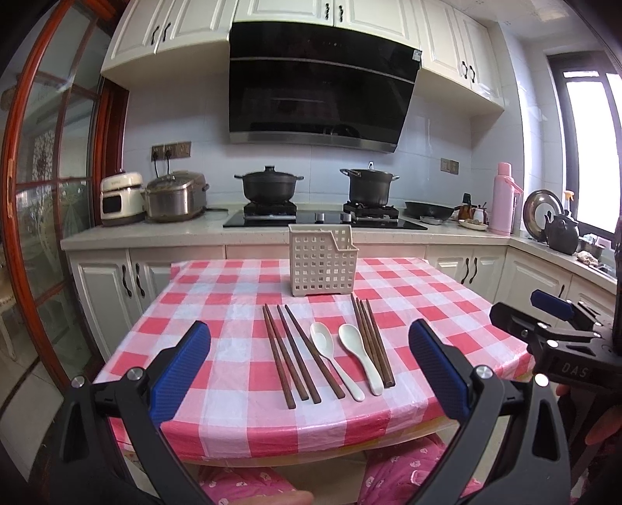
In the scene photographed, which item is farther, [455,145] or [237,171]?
[455,145]

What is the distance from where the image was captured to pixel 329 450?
228mm

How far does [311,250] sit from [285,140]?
0.86m

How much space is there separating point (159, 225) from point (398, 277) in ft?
2.97

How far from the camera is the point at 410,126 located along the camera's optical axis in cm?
127.6

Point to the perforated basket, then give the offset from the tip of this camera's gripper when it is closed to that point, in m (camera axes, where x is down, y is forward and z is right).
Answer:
[322, 264], offset (-0.015, 0.383, 0.026)

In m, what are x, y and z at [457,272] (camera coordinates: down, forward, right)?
(0.075, 0.943, 0.668)

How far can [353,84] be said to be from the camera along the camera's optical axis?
918 millimetres

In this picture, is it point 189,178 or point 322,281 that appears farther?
point 189,178

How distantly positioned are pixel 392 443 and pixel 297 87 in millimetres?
1253

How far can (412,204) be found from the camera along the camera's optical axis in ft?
4.14

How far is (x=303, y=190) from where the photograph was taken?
1300 mm

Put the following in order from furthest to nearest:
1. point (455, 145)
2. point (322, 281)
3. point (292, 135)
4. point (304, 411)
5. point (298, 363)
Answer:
point (455, 145) → point (292, 135) → point (322, 281) → point (298, 363) → point (304, 411)

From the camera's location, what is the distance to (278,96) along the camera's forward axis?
0.94 m

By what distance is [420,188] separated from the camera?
140.8 cm

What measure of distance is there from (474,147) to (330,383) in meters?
1.87

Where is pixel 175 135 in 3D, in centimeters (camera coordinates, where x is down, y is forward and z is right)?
(-67.6, 107.8, -75.9)

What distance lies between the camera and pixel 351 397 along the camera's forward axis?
0.858 feet
